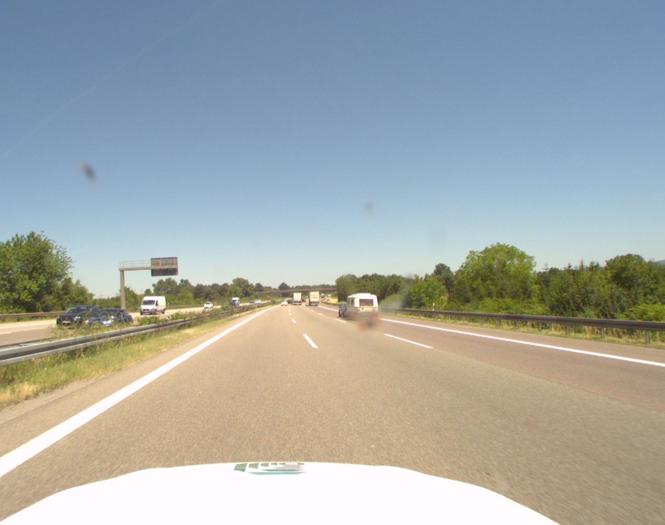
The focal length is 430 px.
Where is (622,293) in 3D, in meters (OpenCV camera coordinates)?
(13.51, 1.56, 23.13)

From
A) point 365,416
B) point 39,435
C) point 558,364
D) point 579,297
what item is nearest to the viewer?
point 39,435

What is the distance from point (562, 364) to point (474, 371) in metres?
2.60

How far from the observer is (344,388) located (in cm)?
742

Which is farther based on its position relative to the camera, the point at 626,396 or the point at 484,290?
the point at 484,290

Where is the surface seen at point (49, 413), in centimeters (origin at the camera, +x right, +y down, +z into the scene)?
(-395, 207, 534)

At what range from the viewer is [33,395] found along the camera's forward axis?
21.6 ft

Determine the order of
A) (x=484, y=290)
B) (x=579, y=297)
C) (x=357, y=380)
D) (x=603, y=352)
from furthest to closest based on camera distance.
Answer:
(x=484, y=290) > (x=579, y=297) > (x=603, y=352) > (x=357, y=380)

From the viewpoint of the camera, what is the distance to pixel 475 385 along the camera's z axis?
7.98 metres

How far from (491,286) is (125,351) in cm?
6018

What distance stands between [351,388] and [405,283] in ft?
179

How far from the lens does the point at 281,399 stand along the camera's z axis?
652 centimetres

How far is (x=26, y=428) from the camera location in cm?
462

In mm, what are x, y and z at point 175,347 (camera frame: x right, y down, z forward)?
(-5433, 2879, 13960)

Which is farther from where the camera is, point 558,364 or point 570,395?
point 558,364

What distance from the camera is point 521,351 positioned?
1358 centimetres

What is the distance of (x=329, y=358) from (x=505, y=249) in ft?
252

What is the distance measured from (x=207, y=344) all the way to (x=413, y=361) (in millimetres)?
8142

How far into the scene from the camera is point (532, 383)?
847 centimetres

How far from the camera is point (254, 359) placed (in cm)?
1108

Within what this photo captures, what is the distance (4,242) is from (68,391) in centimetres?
4455

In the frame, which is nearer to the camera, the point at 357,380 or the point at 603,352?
the point at 357,380

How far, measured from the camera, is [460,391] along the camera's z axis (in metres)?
7.52
